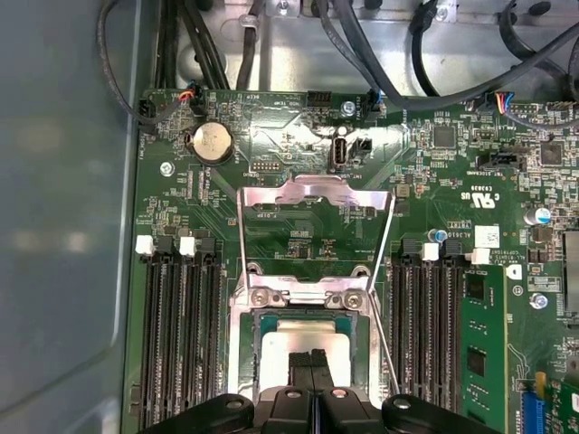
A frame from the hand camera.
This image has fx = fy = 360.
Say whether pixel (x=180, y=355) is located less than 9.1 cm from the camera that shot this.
Nope

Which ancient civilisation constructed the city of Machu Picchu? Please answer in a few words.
The Inca civilisation

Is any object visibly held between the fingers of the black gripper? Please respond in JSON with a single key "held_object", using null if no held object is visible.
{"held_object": null}

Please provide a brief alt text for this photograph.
Black robotic gripper above a green computer motherboard

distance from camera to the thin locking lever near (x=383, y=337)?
18 cm

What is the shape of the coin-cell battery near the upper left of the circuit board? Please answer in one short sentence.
The battery is round, like a coin.

